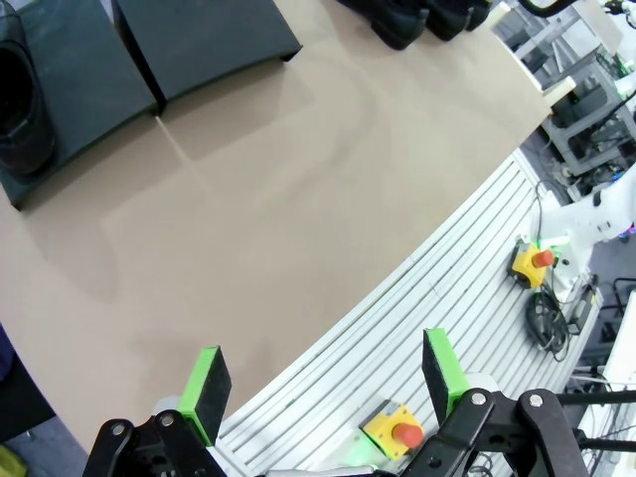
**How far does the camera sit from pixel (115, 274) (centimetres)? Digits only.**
37.6

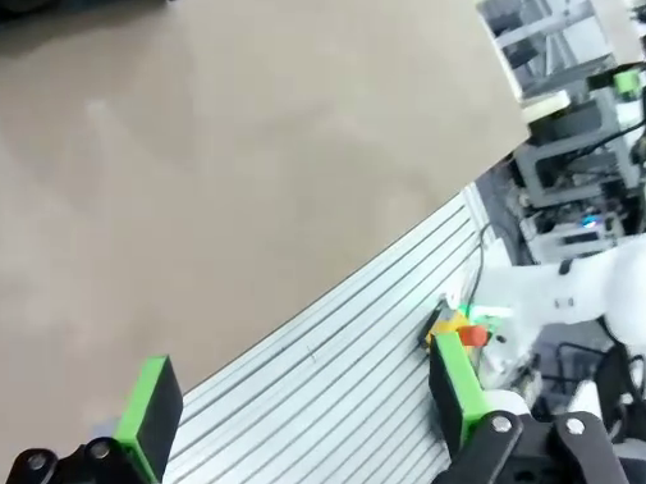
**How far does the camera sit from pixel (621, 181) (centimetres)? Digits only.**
225.3

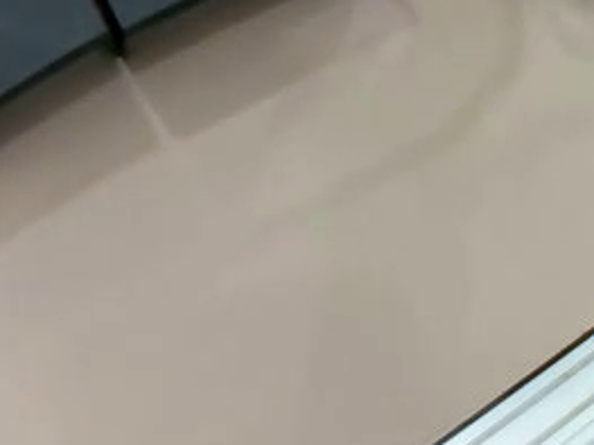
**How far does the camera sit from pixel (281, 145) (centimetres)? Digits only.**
59.6

